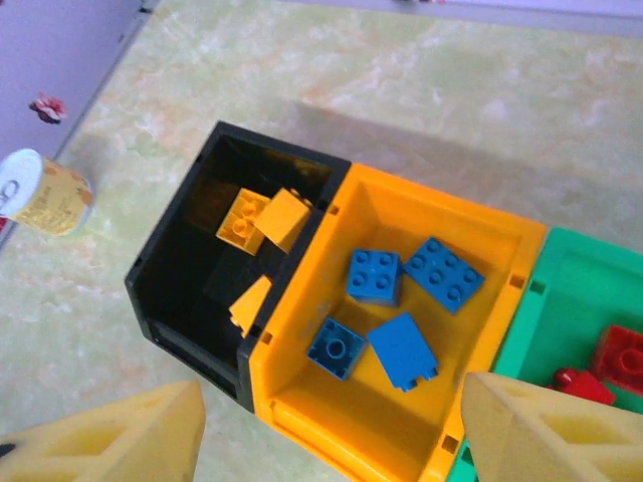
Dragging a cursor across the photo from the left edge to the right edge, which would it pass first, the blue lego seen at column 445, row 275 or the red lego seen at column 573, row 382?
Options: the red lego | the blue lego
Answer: the blue lego
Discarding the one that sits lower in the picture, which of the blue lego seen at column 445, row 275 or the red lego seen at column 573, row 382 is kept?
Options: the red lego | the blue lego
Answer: the blue lego
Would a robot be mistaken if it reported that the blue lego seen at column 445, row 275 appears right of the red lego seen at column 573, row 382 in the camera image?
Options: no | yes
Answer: yes
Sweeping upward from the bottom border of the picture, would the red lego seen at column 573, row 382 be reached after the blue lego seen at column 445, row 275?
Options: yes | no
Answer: no
